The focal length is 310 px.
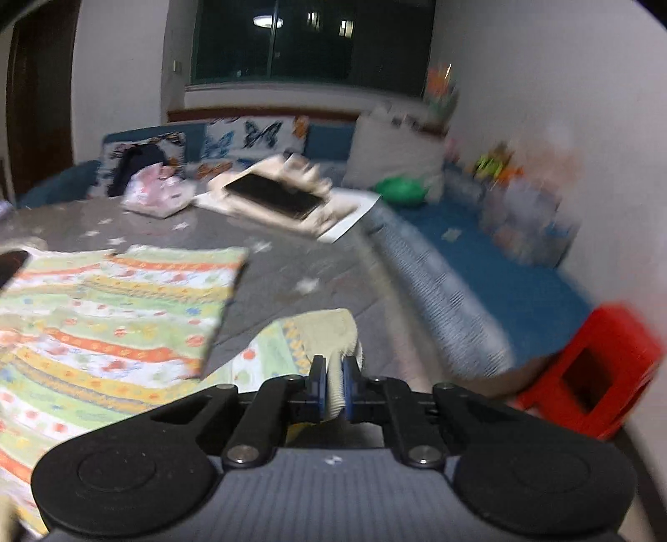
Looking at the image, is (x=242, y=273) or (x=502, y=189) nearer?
(x=242, y=273)

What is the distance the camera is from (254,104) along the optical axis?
204.2 cm

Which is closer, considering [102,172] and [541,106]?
[541,106]

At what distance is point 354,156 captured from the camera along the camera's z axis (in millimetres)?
1672

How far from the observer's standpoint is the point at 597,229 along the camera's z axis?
907 millimetres

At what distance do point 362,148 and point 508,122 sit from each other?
2.884ft

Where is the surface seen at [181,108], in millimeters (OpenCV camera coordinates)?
(-1178, -1400, 1907)

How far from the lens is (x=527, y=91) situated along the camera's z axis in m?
1.16

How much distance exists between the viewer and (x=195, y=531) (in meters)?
0.03

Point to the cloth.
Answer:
[334,333]

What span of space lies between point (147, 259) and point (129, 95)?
2012 millimetres

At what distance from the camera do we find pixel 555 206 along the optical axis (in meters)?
1.06

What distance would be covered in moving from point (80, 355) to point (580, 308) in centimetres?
132.3

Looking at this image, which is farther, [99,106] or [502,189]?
[99,106]

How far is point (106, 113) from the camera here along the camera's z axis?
1.42 m

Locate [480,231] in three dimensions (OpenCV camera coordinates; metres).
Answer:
(0.690, -0.269, 1.332)

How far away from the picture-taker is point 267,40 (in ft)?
6.23

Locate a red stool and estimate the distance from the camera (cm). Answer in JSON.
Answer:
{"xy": [591, 371], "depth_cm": 67.3}

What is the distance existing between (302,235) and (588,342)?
896mm
